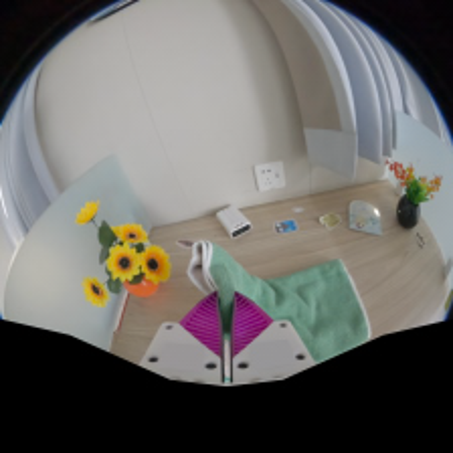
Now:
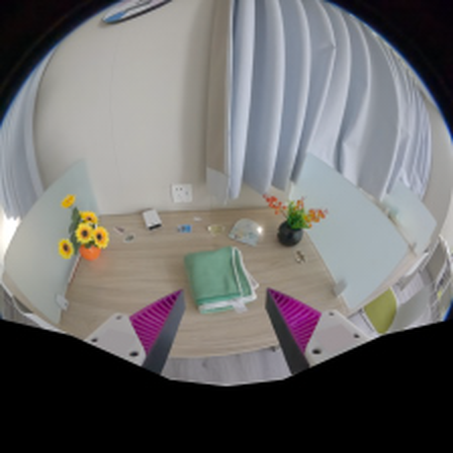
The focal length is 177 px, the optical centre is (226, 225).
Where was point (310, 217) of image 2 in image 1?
[430, 187]
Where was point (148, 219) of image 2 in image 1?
[228, 221]
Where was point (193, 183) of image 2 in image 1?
[284, 159]
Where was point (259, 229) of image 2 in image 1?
[376, 211]
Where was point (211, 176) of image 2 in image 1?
[318, 141]
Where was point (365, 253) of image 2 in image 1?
out of view
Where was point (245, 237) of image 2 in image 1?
[368, 225]
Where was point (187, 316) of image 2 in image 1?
hidden
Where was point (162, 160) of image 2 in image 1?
[235, 131]
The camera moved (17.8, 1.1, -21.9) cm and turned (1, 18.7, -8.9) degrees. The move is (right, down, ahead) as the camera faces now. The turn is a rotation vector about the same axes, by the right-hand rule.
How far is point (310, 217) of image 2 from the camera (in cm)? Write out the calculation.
Same point in image 1: (430, 187)
Lens distortion: too large to triangulate
Estimated depth ~ 55.6 cm
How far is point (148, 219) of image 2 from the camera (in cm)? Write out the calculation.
Same point in image 1: (228, 221)
Lens distortion: too large to triangulate
Estimated depth ~ 70.5 cm
